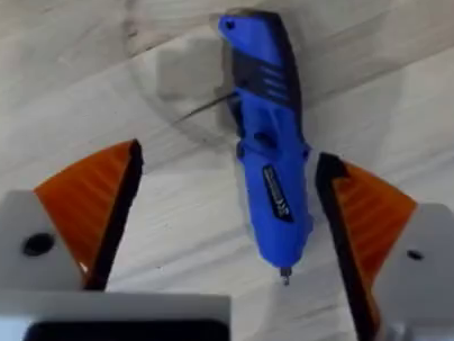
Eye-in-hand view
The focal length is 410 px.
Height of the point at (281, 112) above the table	3.7 cm.
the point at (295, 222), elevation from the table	4.2 cm.
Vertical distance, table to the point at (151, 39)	0.0 cm.
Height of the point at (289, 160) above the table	3.9 cm.
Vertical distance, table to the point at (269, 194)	4.2 cm.
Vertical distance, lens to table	31.8 cm.
